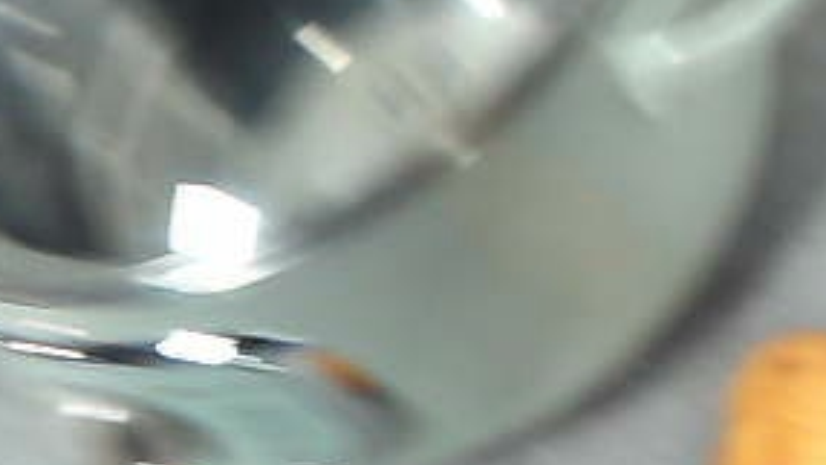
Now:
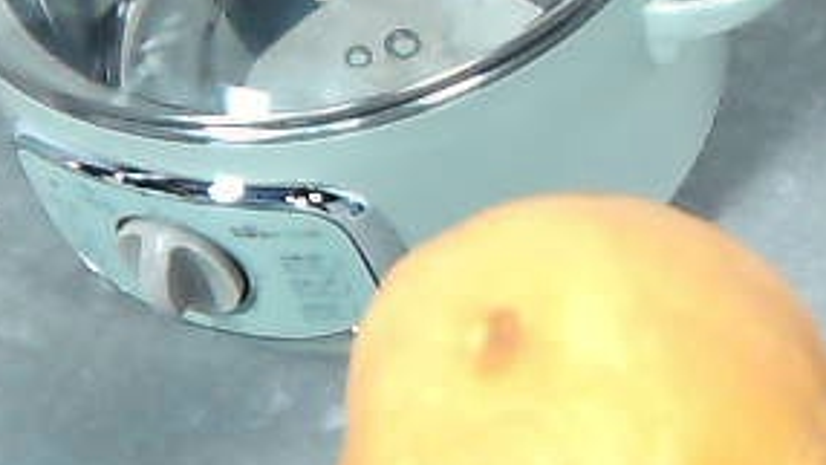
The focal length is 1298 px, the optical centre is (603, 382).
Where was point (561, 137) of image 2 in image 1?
[539, 224]
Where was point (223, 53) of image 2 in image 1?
[213, 136]
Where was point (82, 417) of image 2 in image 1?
out of view
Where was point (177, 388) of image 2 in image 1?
out of view
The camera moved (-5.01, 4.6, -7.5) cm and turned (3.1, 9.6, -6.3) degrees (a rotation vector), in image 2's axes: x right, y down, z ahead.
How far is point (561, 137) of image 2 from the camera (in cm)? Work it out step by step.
In image 1: (539, 224)
Lens distortion: small
Corrected for the turn = (539, 224) rotated by (-3.1, -9.6, 6.3) degrees = (333, 274)
Shift in x = 333 - 561 = -228 px
Pixels from centre = 333 - 603 = -270 px
Depth = (focal length * move right - pixels from centre * move ahead) / shift = (1298 * (-5.01) - (-270) * (-7.5)) / (-228) = (-6502.98 - 2025) / (-228) = -8527.98 / (-228) = 37.4 cm
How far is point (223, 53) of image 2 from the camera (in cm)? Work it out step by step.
In image 1: (213, 136)
Lens distortion: small
Corrected for the turn = (213, 136) rotated by (-3.1, -9.6, 6.3) degrees = (-5, 139)
Shift in x = -5 - 223 = -228 px
Pixels from centre = -5 - 603 = -608 px
Depth = (focal length * move right - pixels from centre * move ahead) / shift = (1298 * (-5.01) - (-608) * (-7.5)) / (-228) = (-6502.98 - 4560) / (-228) = -11062.98 / (-228) = 48.5 cm
